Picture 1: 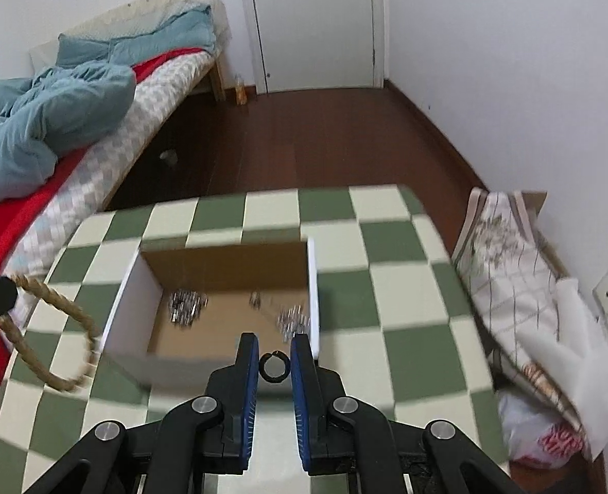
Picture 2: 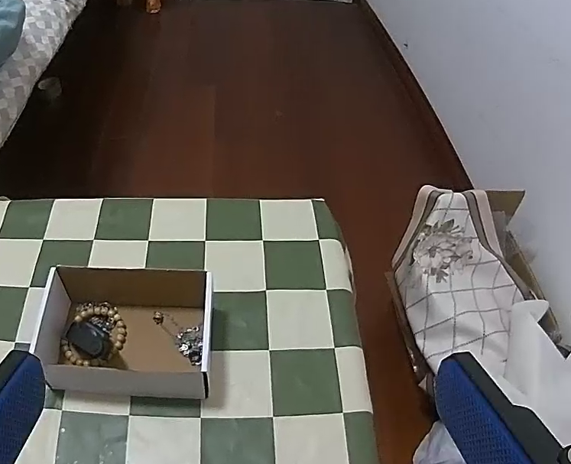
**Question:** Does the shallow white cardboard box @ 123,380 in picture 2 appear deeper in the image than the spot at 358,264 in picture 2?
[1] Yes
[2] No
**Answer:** [2] No

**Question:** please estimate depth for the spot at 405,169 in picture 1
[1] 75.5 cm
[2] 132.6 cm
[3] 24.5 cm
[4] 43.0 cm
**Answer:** [2] 132.6 cm

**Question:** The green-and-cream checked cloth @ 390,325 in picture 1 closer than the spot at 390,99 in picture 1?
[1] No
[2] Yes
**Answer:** [2] Yes

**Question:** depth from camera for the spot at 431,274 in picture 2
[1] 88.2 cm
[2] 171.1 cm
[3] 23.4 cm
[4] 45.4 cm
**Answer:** [1] 88.2 cm

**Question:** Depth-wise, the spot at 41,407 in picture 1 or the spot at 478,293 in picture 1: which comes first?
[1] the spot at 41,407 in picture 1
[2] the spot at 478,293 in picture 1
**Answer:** [1] the spot at 41,407 in picture 1

